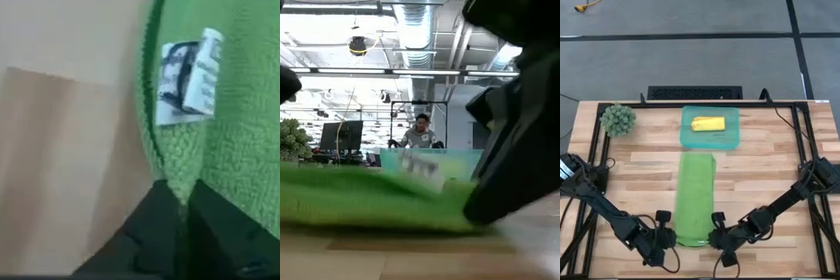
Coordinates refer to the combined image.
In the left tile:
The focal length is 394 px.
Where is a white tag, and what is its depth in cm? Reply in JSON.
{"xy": [182, 77], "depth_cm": 11.7}
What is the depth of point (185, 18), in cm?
13.4
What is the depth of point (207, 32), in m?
0.129
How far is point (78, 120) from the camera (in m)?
0.127
